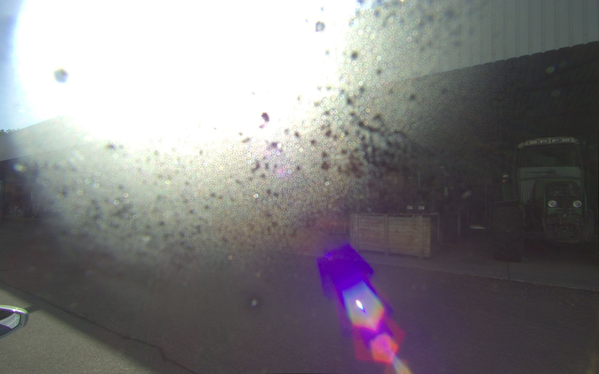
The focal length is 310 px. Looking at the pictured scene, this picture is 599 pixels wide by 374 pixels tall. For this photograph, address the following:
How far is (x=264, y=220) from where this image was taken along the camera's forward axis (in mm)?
12064

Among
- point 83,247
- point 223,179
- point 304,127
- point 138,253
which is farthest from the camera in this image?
point 304,127

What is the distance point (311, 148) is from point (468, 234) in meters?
10.6

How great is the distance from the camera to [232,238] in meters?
10.5

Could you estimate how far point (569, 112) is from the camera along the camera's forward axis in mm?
11676

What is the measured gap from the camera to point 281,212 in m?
12.9

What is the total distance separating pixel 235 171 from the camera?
12.1 m

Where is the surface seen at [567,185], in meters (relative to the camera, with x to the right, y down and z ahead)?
(5.61, -0.14, 6.41)

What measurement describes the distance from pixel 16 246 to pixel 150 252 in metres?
4.28

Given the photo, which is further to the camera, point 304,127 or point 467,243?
point 304,127

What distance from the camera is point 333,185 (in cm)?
2351

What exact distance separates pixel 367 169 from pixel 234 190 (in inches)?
474

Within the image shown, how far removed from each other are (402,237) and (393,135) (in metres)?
9.84

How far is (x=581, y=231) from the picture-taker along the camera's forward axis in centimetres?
620

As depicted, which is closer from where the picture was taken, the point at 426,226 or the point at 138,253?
the point at 426,226

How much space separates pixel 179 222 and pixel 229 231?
5.80 ft

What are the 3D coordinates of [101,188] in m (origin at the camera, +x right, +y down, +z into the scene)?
(-9.17, -0.19, 14.12)

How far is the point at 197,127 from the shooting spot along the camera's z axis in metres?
16.4

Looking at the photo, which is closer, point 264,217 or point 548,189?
point 548,189

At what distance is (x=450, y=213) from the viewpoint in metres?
9.67

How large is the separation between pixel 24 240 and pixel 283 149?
13.8 m

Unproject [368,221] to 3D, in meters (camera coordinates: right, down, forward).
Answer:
(1.73, 0.71, 7.74)

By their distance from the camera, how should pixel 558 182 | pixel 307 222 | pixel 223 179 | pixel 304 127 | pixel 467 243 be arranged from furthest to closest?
1. pixel 307 222
2. pixel 304 127
3. pixel 223 179
4. pixel 467 243
5. pixel 558 182
